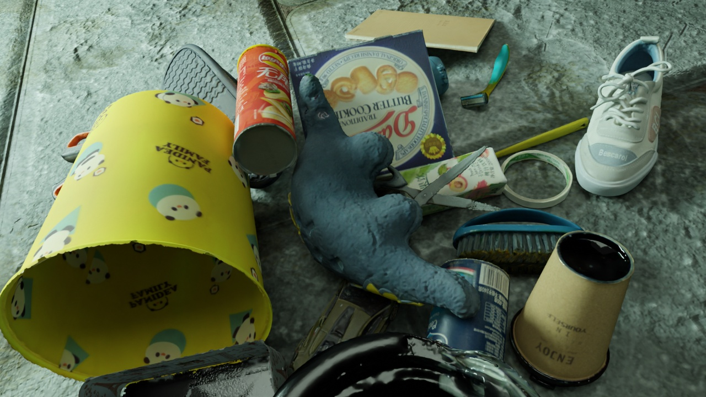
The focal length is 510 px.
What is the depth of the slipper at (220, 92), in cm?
73.8
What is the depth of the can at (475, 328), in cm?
49.5
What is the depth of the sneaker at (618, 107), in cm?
62.8
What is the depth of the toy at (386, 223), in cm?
55.5
